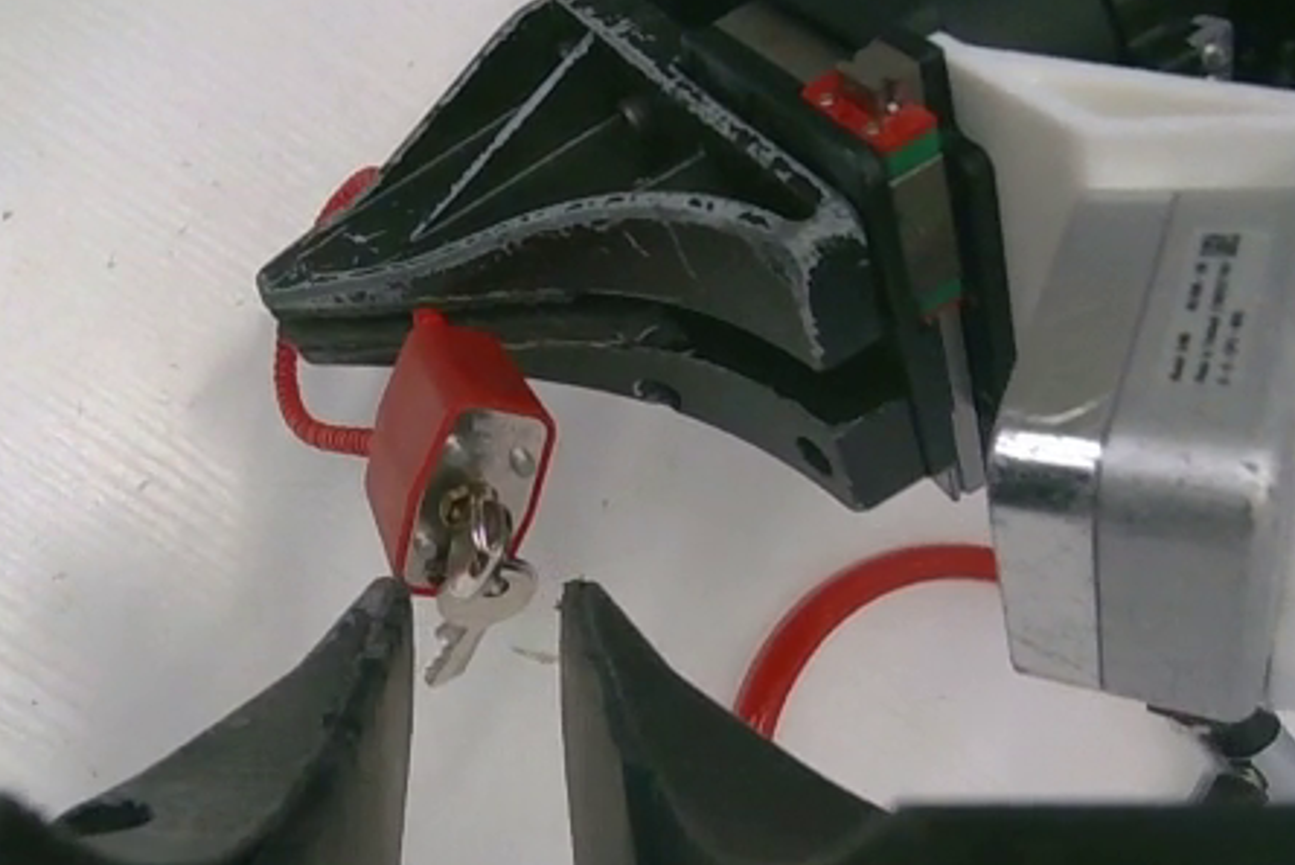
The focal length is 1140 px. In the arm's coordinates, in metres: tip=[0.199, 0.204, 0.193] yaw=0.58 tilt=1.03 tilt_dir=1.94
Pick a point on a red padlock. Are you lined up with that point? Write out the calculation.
Red padlock: pixel (458, 423)
Going straight down, the gripper lands at: (453, 607)
Gap right in the picture ≈ -0.002 m
Gap up in the picture ≈ 0.025 m
Picture right, in the arm's axes = (cos(yaw), sin(yaw)) = (cos(0.58), sin(0.58)) = (0.836, 0.548)
Picture up, in the arm's axes = (-sin(yaw), cos(yaw)) = (-0.548, 0.836)
Move = gap right · picture right + gap up · picture up = -0.002 · (0.836, 0.548) + 0.025 · (-0.548, 0.836) = (-0.015, 0.020) m
Target = tip + move = (0.199, 0.204) + (-0.015, 0.020) = (0.184, 0.224) m
Length of the move = √((-0.015)² + 0.020²) = 0.025 m
Lined up (within 0.02 m)? 0.025 ≥ 0.02, so no
